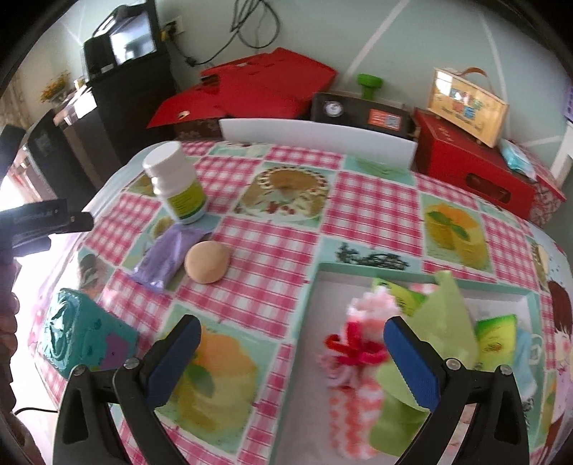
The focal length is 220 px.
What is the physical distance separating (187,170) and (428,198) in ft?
1.08

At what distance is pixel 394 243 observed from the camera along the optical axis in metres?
0.23

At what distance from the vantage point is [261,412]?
14.5 cm

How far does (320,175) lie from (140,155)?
17.59 inches

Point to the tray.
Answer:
[315, 286]

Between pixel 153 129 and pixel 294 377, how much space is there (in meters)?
0.80

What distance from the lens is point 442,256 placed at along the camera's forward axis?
21.8cm

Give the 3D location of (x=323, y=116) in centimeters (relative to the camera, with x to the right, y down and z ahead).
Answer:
(6.0, -24.7, 34.3)

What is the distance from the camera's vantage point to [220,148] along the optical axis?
1.220 feet

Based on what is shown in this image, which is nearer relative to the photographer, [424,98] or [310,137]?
[310,137]

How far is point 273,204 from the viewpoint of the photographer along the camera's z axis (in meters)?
0.28

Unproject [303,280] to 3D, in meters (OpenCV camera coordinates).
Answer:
(0.013, 0.028, 0.215)

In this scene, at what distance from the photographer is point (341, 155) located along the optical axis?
0.33 meters

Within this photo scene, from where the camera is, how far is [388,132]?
33.0cm

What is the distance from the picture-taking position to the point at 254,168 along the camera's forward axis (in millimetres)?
326

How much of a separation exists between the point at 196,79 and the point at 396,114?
0.73 m

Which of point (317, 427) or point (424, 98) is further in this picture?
point (424, 98)

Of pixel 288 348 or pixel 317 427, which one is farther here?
pixel 288 348
